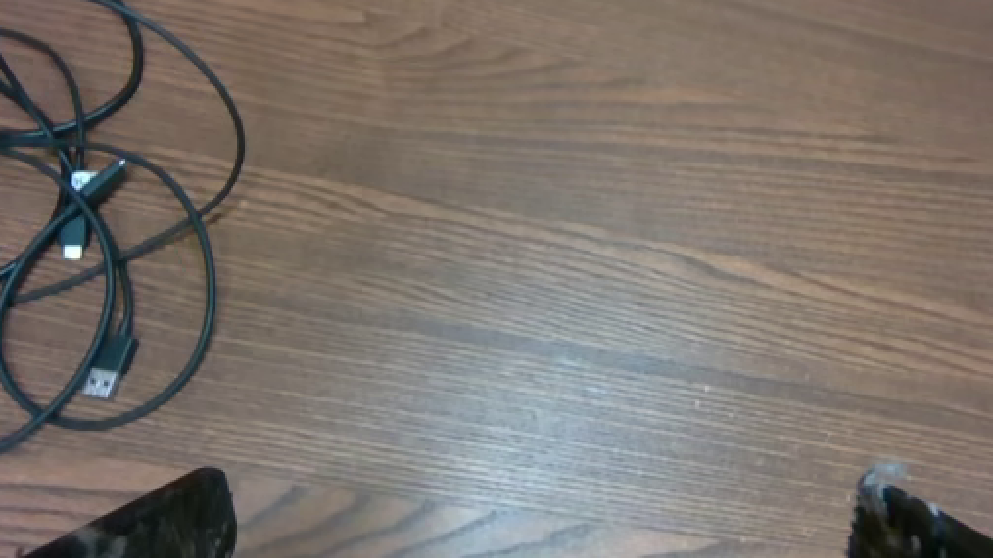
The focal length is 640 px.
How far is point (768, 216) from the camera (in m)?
0.408
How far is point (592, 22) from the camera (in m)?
0.435
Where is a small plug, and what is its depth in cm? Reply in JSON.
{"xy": [116, 351], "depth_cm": 29.9}
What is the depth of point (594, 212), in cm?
38.2
